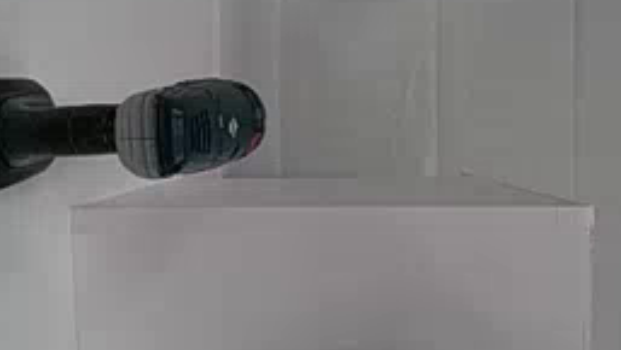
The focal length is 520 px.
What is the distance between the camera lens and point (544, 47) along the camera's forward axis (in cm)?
95.7

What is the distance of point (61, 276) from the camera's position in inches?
15.81

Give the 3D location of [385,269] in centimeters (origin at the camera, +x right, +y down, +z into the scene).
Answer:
(5.6, 7.2, 40.7)

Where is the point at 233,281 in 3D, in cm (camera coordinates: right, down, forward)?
(-6.3, 8.5, 41.3)

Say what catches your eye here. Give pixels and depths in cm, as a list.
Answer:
- cordless drill (76, 131): 27.1 cm

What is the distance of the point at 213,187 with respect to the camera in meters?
0.591

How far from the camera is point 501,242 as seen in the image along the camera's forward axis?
402 millimetres

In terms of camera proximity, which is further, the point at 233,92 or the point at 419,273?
the point at 419,273

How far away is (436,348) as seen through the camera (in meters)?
0.408

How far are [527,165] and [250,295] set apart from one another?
711 millimetres

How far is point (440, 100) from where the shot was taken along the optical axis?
968 millimetres

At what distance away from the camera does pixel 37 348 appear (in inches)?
14.44

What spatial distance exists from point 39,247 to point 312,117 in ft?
2.158

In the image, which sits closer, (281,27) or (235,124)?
(235,124)

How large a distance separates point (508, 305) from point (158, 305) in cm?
27.1

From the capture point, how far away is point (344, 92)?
97.2 cm

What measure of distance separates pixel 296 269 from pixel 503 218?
0.520ft

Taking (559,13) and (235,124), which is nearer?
(235,124)
